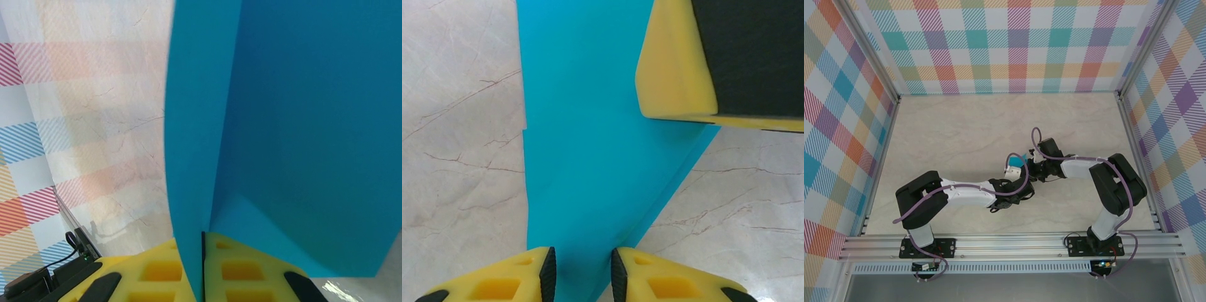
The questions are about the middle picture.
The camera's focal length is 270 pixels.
- What is the depth gap between the gripper fingertips and the paper located at x=591, y=152, along the approach direction only in inches? Reply in plain English.
- About 1.5 inches, forward only.
- Before grasping, in my camera's picture, do I need to go up or down to point straight at the paper located at x=591, y=152? Reply in plain English.
- Up, in the image.
